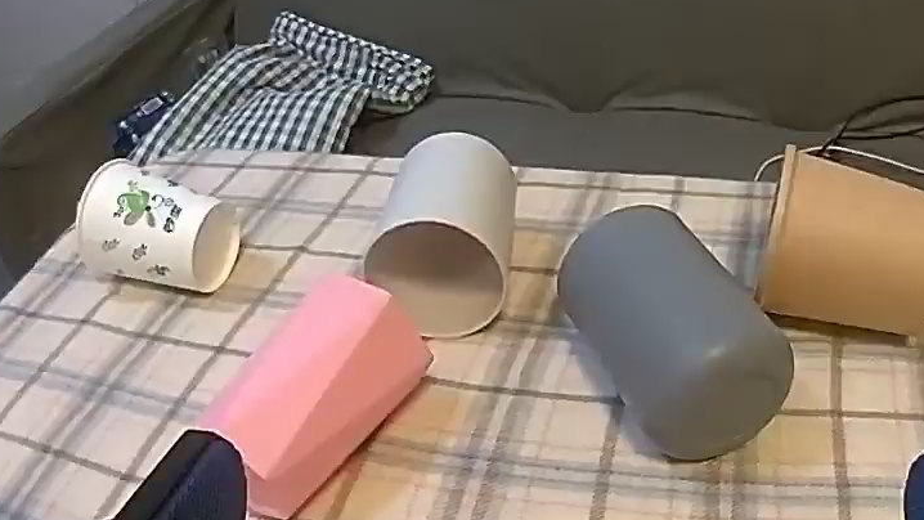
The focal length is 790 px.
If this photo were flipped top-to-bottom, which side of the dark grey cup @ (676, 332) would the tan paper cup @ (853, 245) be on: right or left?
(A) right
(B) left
A
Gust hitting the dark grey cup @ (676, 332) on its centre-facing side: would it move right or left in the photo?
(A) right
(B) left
A
